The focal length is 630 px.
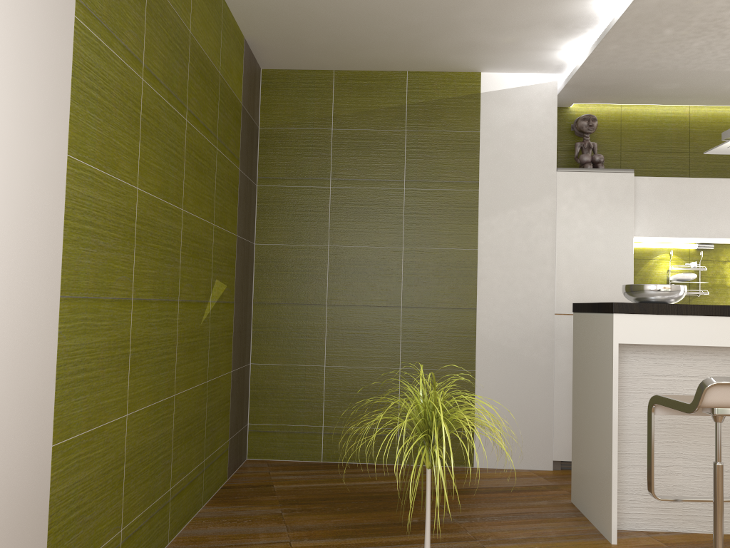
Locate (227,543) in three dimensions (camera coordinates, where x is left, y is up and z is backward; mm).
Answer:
(621, -1211, -2845)

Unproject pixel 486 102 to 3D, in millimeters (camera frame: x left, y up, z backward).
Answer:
(-856, 1207, -4451)

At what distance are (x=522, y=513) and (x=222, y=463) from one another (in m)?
1.72

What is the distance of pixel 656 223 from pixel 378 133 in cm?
207

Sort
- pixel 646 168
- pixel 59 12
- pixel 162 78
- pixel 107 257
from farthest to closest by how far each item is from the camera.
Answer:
pixel 646 168, pixel 162 78, pixel 107 257, pixel 59 12

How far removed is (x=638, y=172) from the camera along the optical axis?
191 inches

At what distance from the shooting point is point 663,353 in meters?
3.20

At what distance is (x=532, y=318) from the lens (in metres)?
4.36

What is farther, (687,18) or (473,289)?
(473,289)

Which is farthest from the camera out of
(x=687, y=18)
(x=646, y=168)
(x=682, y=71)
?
(x=646, y=168)

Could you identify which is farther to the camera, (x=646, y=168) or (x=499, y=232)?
(x=646, y=168)

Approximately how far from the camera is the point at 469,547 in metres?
2.87

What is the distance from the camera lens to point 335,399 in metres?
4.38

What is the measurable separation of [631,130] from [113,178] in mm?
4060

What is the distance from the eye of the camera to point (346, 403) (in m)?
4.38

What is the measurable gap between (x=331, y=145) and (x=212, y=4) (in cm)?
141

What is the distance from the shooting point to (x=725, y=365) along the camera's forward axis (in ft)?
10.5

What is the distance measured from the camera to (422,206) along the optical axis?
4426mm

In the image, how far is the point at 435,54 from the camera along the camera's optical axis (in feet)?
13.7

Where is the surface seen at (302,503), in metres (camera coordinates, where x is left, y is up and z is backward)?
(0.34, -1.25, -3.45)

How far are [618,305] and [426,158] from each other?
189 cm

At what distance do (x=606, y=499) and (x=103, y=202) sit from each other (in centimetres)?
260
